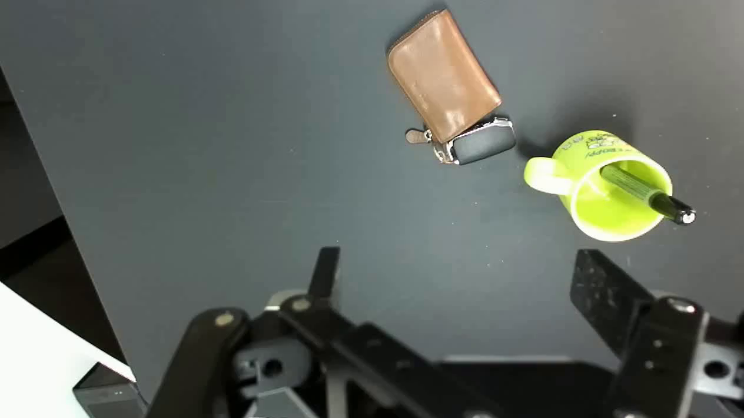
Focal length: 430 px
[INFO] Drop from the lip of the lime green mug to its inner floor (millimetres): 85 mm
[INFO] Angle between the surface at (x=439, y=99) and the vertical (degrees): 85°
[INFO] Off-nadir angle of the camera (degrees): 26°
